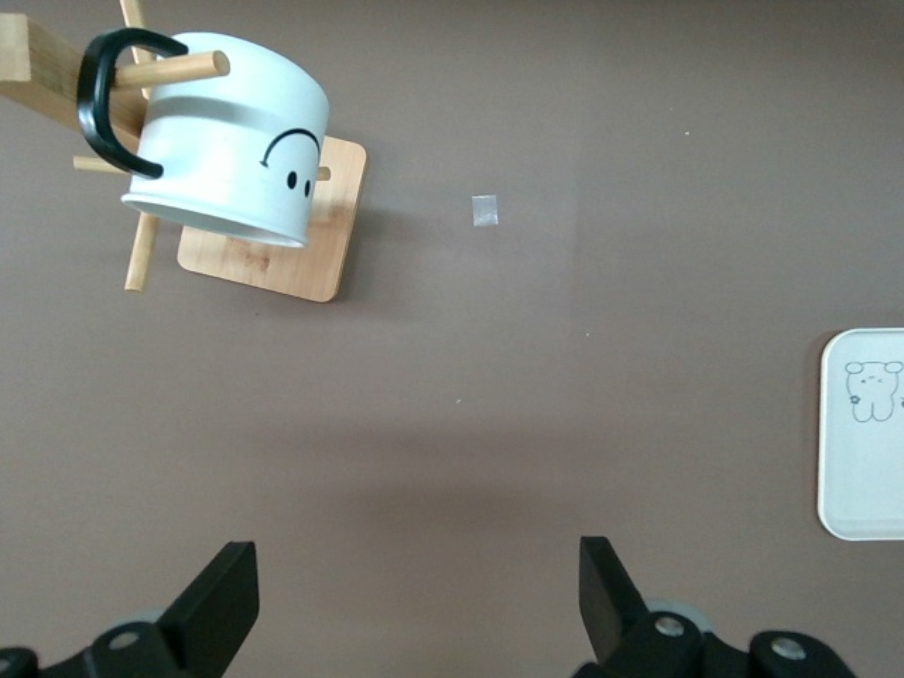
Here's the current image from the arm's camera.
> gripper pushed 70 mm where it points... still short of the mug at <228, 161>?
yes
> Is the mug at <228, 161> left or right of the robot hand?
Left, judging by the image.
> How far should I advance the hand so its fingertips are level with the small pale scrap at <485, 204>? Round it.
About 40 cm along the axis.
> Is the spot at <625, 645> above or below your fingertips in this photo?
In the photo, the spot at <625, 645> is below the fingertips.
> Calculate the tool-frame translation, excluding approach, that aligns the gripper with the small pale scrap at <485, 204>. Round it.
It's 4 cm right and 17 cm up in the gripper's frame.
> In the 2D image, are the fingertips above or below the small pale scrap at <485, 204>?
In the 2D image, the fingertips are below the small pale scrap at <485, 204>.
